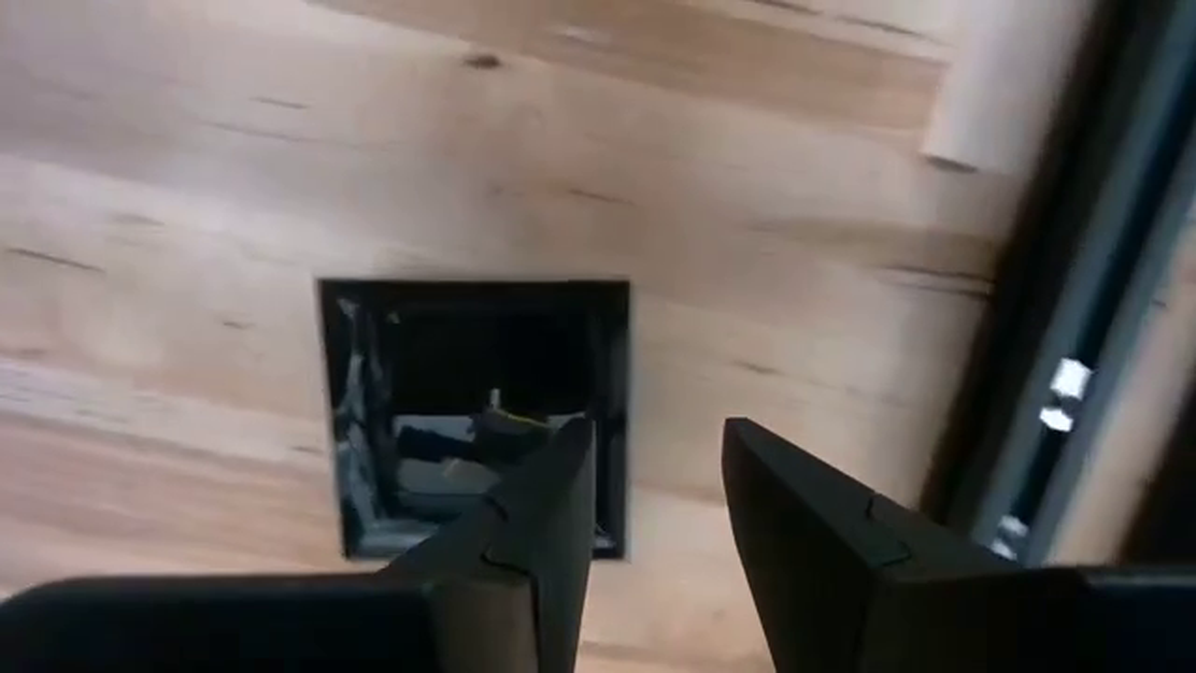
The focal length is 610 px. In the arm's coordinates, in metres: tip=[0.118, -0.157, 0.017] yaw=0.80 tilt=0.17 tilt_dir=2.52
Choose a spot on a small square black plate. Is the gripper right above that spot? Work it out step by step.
Small square black plate: at (468, 361)
Where the gripper would land: (658, 388)
Gap right in the image ≈ -0.044 m
Gap up in the image ≈ 0.006 m
Image right, in the arm's axes = (cos(yaw), sin(yaw)) = (cos(0.80), sin(0.80)) = (0.697, 0.717)
Image up, in the arm's axes = (-sin(yaw), cos(yaw)) = (-0.717, 0.697)
Move = gap right · image right + gap up · image up = -0.044 · (0.697, 0.717) + 0.006 · (-0.717, 0.697) = (-0.035, -0.027) m
New position = tip + move = (0.118, -0.157) + (-0.035, -0.027) = (0.083, -0.184) m
Distance to move = √((-0.035)² + (-0.027)²) = 0.044 m
Lined up (within 0.02 m)? 0.044 ≥ 0.02, so no
